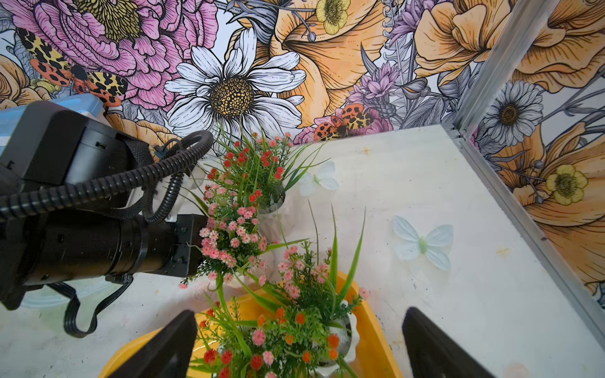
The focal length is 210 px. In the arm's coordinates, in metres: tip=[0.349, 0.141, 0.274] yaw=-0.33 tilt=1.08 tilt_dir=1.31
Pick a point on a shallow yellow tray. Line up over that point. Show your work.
Shallow yellow tray: pixel (375, 363)
Spot straight below the gripper: (313, 338)
Offset right in the image ≈ 0.068 m
Offset up in the image ≈ -0.017 m
Image right, in the arm's axes = (cos(yaw), sin(yaw)) = (cos(-0.33), sin(-0.33)) = (0.946, -0.324)
Image up, in the arm's axes = (-sin(yaw), cos(yaw)) = (0.324, 0.946)
Move = offset right × image right + offset up × image up = 0.068 × (0.946, -0.324) + (-0.017) × (0.324, 0.946) = (0.059, -0.038) m
New position = tip + move = (0.349, 0.141) + (0.059, -0.038) = (0.408, 0.103) m
Length of the move = √(0.059² + (-0.038)²) = 0.070 m
Lined up already (within 0.02 m)? 0.070 ≥ 0.02, so no
